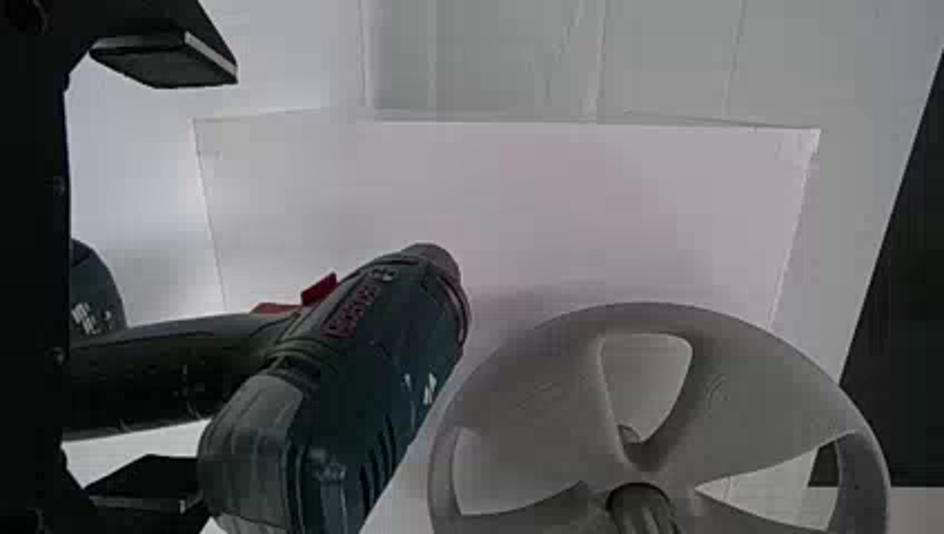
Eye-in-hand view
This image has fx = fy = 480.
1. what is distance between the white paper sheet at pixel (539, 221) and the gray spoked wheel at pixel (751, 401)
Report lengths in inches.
roughly 6.5 in
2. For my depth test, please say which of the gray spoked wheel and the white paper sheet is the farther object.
the white paper sheet
